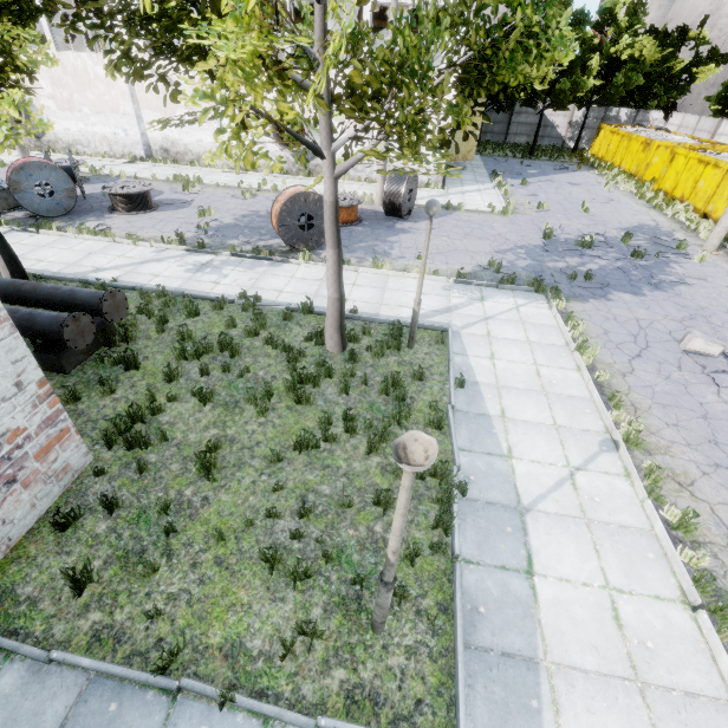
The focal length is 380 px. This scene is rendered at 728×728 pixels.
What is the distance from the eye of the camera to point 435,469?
6213mm

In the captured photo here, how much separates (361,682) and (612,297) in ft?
41.4

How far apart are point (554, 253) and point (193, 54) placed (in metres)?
14.0

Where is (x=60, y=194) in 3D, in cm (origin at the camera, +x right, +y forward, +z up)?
(-1219, 1500, 682)

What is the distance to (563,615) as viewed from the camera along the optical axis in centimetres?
487

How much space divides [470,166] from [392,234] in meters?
17.7

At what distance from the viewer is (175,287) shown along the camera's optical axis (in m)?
11.1

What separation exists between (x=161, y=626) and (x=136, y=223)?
50.5 feet

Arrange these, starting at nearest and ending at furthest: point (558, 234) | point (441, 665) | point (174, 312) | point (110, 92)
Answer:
point (441, 665), point (174, 312), point (558, 234), point (110, 92)

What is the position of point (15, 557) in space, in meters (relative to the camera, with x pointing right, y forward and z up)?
(-4.63, 5.02, -2.57)

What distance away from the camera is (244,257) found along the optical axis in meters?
13.0

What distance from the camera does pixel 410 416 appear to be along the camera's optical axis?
748 centimetres

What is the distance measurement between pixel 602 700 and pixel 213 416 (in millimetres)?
6789

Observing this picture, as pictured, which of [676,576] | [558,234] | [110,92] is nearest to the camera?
[676,576]

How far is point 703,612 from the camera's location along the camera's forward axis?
4854 mm

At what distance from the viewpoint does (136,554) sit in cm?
514

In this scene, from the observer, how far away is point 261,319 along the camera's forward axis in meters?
9.40

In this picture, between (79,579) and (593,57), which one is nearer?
(79,579)

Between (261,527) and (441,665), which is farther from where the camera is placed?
(261,527)

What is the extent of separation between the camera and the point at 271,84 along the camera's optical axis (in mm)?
5166

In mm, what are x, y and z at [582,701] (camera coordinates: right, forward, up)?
(2387, 4211, -3693)

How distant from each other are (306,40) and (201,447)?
20.0 ft

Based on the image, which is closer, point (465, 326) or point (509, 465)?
point (509, 465)
